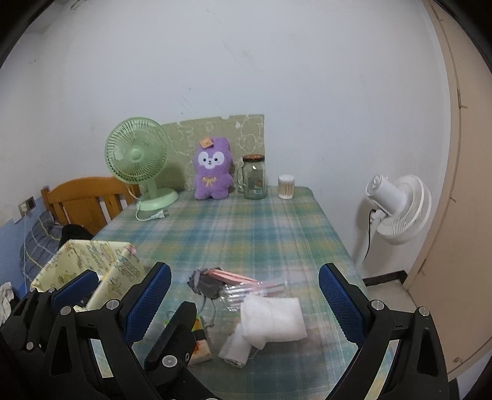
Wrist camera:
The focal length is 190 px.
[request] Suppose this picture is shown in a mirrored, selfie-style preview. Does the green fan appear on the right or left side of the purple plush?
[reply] Right.
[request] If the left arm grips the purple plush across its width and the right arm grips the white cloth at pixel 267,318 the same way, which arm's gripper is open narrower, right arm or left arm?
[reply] Right arm.
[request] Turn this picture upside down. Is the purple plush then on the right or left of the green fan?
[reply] Left.
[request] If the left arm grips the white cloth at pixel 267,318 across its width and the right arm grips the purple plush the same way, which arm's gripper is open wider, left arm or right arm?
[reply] Right arm.
